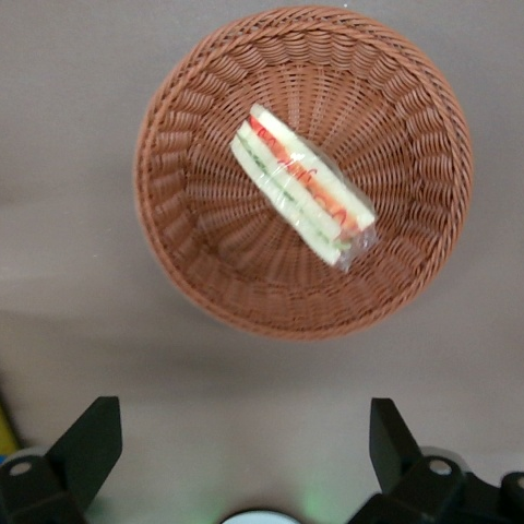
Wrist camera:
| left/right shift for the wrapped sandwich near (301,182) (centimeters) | 3.0 to the right |
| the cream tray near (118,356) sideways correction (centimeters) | cream tray not found |
